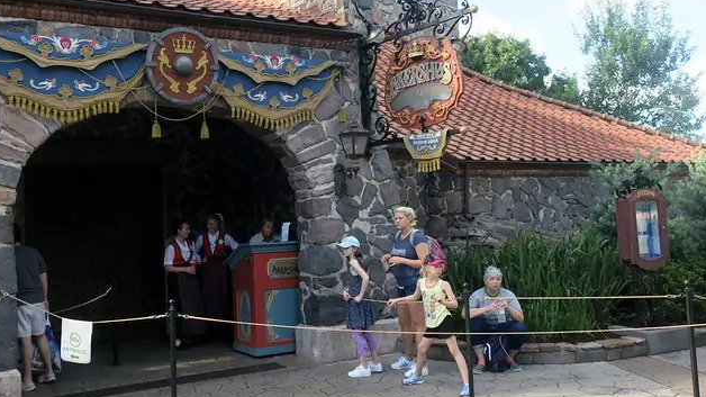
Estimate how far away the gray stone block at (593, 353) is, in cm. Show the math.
Endpoints: (575, 352), (606, 352)
True size ≈ 32.4 cm
Size in pixels = 606 - 575 = 31 px
Focal length ≈ 680 px
Depth = focal length × true size / size in pixels = 680 × 32.4 / 31 = 710.7 cm
